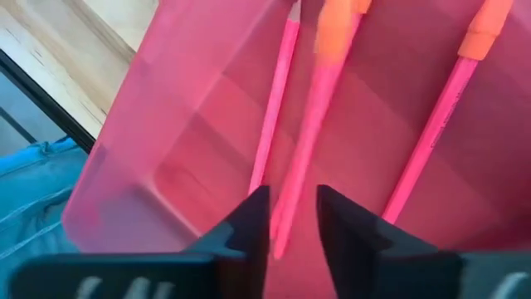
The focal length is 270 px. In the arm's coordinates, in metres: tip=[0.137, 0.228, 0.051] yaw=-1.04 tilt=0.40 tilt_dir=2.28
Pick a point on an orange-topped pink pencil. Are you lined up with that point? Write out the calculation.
Orange-topped pink pencil: at (311, 124)
Spot straight below the gripper: (327, 142)
Error right in the picture ≈ -0.011 m
Error up in the picture ≈ 0.010 m
Picture right, in the arm's axes = (cos(yaw), sin(yaw)) = (cos(-1.04), sin(-1.04)) = (0.506, -0.862)
Picture up, in the arm's axes = (-sin(yaw), cos(yaw)) = (0.862, 0.506)
Move = error right · picture right + error up · picture up = -0.011 · (0.506, -0.862) + 0.010 · (0.862, 0.506) = (0.003, 0.015) m
New position = tip + move = (0.137, 0.228) + (0.003, 0.015) = (0.140, 0.243) m
Distance to move = √(0.003² + 0.015²) = 0.015 m
Lined up (within 0.02 m)? 0.015 < 0.02, so yes
